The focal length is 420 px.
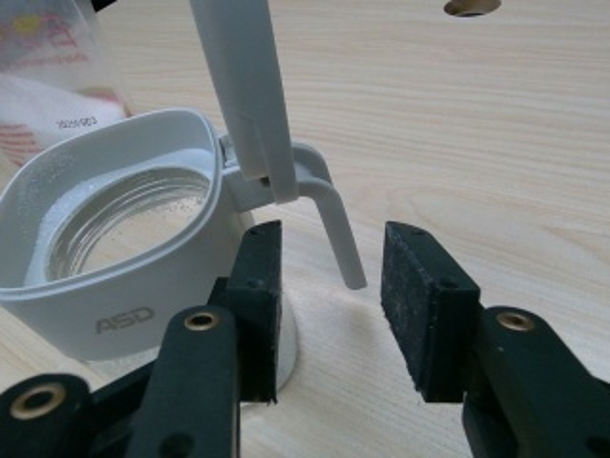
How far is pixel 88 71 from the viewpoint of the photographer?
0.789ft

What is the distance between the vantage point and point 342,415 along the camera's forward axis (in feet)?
0.55

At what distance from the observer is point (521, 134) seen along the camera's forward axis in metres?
0.26

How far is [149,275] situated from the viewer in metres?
0.10

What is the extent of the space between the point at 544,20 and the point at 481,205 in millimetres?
222

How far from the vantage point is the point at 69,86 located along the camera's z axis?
0.781 ft

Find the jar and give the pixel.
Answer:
(113, 258)

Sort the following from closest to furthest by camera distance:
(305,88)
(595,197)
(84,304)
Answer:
(84,304) → (595,197) → (305,88)

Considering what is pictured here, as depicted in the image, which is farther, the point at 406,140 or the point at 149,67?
the point at 149,67

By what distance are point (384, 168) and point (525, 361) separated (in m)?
0.21

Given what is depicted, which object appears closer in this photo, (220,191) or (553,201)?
(220,191)

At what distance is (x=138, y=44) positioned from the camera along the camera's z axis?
493 millimetres

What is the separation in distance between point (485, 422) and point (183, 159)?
0.439ft

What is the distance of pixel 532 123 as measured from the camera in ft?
0.86

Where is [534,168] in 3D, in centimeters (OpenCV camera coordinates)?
(13.0, -3.4, 23.7)

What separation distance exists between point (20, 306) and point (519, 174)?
9.47 inches

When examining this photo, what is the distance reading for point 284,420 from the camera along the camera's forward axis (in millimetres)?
171

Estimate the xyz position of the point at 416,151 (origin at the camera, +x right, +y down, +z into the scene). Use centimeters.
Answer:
(7.1, -4.9, 26.5)
